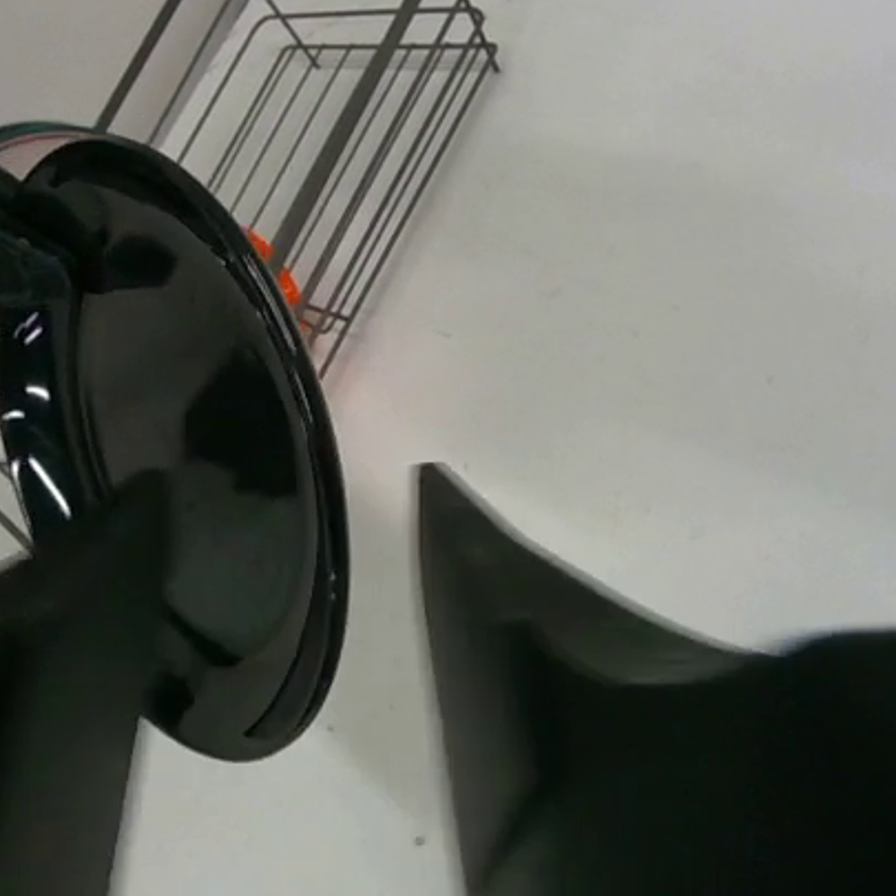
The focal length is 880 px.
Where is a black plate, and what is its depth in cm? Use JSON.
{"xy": [173, 366], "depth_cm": 20.2}
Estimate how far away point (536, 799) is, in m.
0.061
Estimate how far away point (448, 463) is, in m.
0.450
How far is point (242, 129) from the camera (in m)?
0.680
